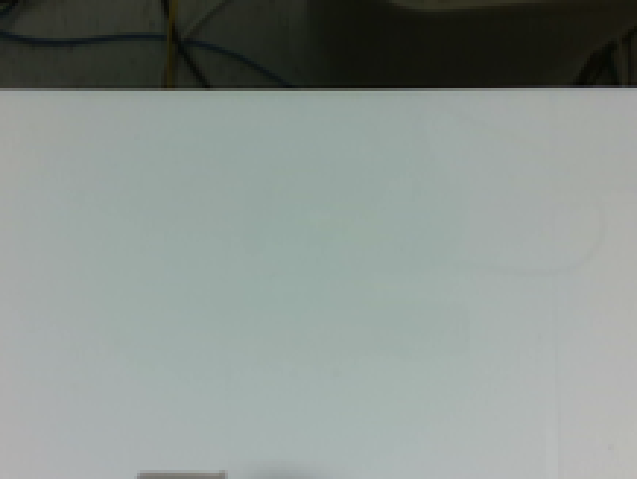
[INFO] depth at the point at x=246, y=109 (centimeters): 31.7
[INFO] range the point at x=100, y=92 to the point at x=124, y=162 (centimeters): 2.6
[INFO] the point at x=235, y=127 range from camera (centimeters): 31.6
[INFO] the point at x=18, y=249 camera depth (centimeters): 31.2
[INFO] sensor-to-point at x=100, y=92 distance (centimeters): 31.4
